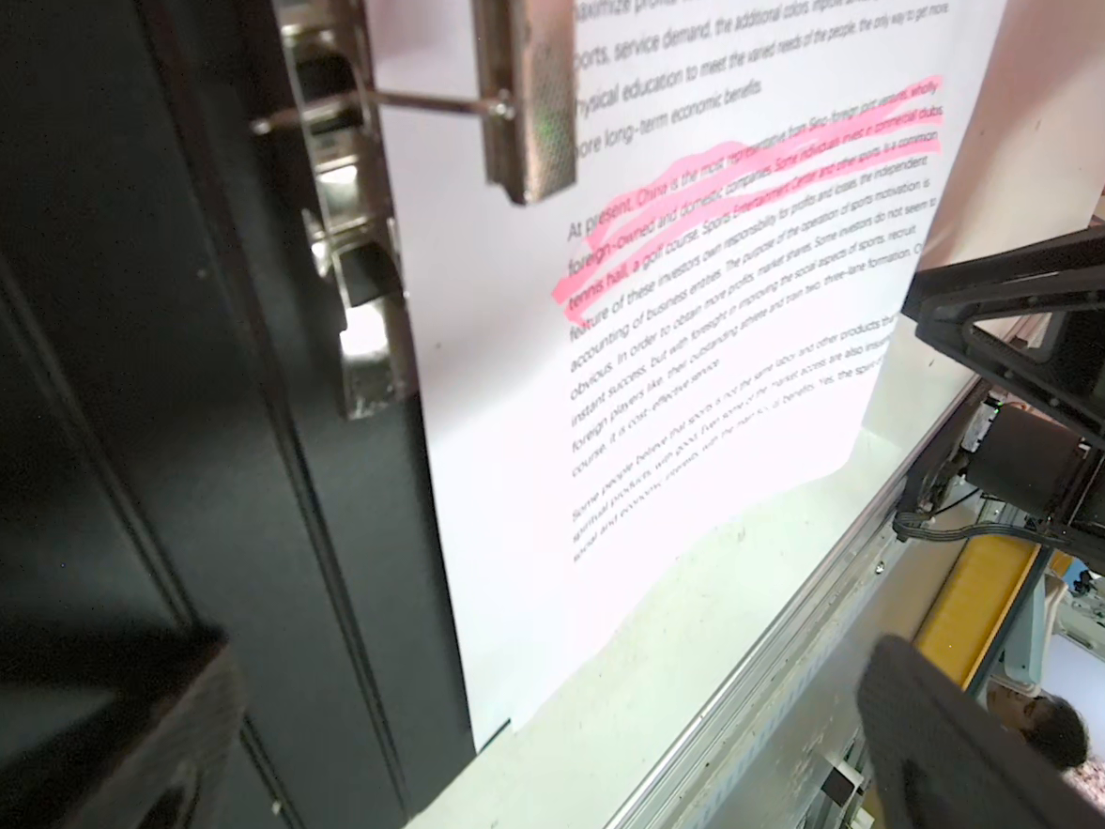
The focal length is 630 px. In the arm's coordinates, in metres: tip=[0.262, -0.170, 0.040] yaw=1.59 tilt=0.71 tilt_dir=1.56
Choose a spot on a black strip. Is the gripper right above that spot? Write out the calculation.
Black strip: at (48, 367)
Spot straight below the gripper: (417, 555)
Gap right in the picture ≈ -0.040 m
Gap up in the picture ≈ 0.055 m
Picture right, in the arm's axes = (cos(yaw), sin(yaw)) = (cos(1.59), sin(1.59)) = (-0.019, 1.000)
Picture up, in the arm's axes = (-sin(yaw), cos(yaw)) = (-1.000, -0.019)
Move = gap right · picture right + gap up · picture up = -0.040 · (-0.019, 1.000) + 0.055 · (-1.000, -0.019) = (-0.054, -0.041) m
New position = tip + move = (0.262, -0.170) + (-0.054, -0.041) = (0.208, -0.211) m
Length of the move = √((-0.054)² + (-0.041)²) = 0.068 m
Lined up (within 0.02 m)? 0.068 ≥ 0.02, so no
